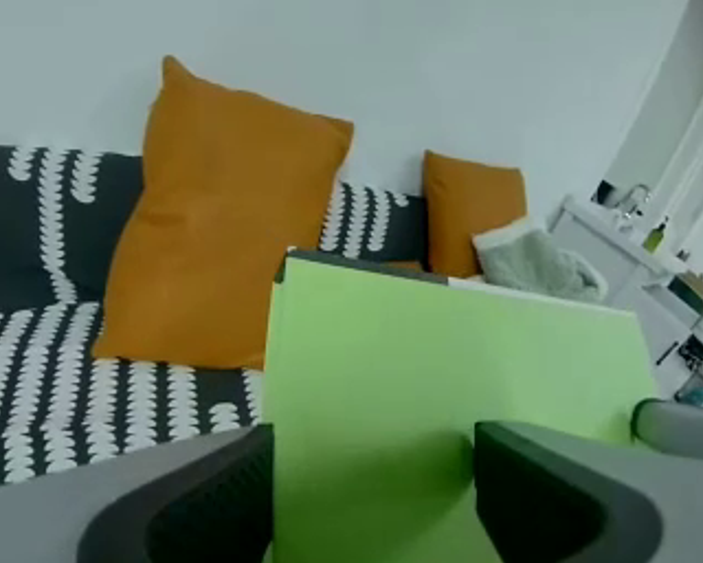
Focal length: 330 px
farther from camera (the surface at (504, 229) vs the surface at (392, 93)) - The surface at (504, 229)
larger camera distance the surface at (635, 229) or the surface at (280, 97) - The surface at (635, 229)
estimated depth of the surface at (433, 357) - 10.4 cm
the surface at (168, 357) camera depth - 53.8 cm
depth reading for the surface at (396, 548) - 8.3 cm
spatial distance the surface at (433, 357) to the surface at (396, 548) - 6.0 cm
